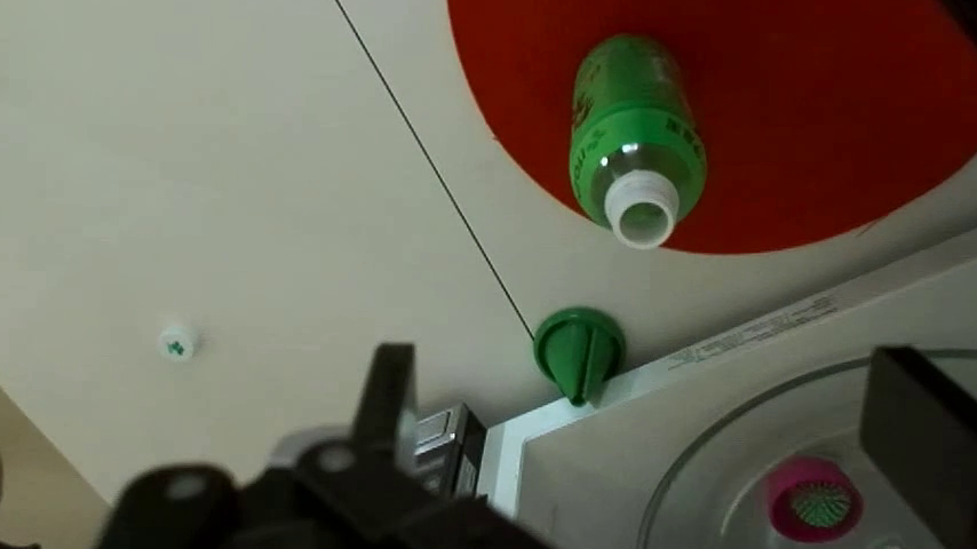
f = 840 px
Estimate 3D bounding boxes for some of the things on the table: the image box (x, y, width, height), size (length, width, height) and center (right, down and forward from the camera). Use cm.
1. green plastic knob: [533, 308, 93, 98], [6.9, 4.2, 6.5], [6.6, 5.9, 61.3] cm

